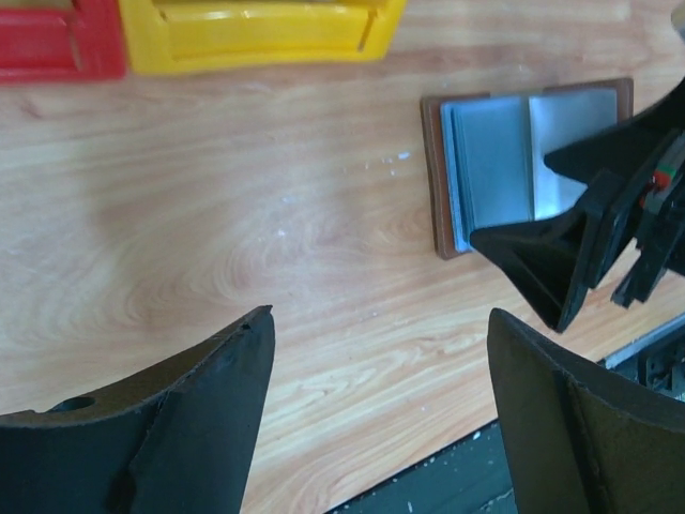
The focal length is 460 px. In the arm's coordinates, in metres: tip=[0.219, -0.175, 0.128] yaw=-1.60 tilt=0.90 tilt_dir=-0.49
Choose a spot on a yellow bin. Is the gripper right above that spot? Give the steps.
Yellow bin: pixel (187, 34)
Spot straight below the gripper: (271, 270)
Gap right in the picture ≈ -0.046 m
Gap up in the picture ≈ 0.101 m
Picture right, in the arm's axes = (cos(yaw), sin(yaw)) = (cos(-1.60), sin(-1.60)) = (-0.029, -1.000)
Picture up, in the arm's axes = (-sin(yaw), cos(yaw)) = (1.000, -0.029)
Move = gap right × picture right + gap up × picture up = -0.046 × (-0.029, -1.000) + 0.101 × (1.000, -0.029) = (0.102, 0.043) m
Goal = tip + move = (0.219, -0.175) + (0.102, 0.043) = (0.321, -0.132) m
Length of the move = √(0.102² + 0.043²) = 0.111 m
Lined up (within 0.02 m)? 0.111 ≥ 0.02, so no
